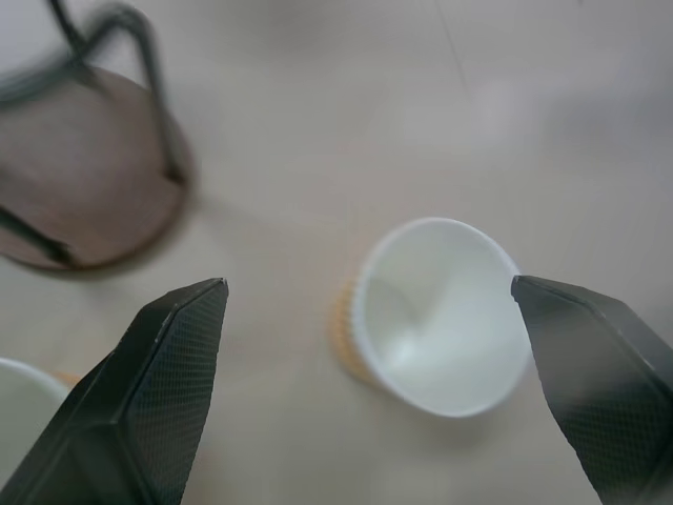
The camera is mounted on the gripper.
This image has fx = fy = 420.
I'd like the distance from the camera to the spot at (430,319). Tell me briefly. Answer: 0.236 metres, roughly.
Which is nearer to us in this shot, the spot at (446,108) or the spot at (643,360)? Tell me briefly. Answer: It's the spot at (643,360).
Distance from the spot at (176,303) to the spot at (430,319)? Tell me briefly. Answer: I'd say 0.183 metres.
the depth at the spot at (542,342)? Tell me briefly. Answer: 0.088 metres or so.
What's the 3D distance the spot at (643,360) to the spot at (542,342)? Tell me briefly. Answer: It comes to 0.026 metres.
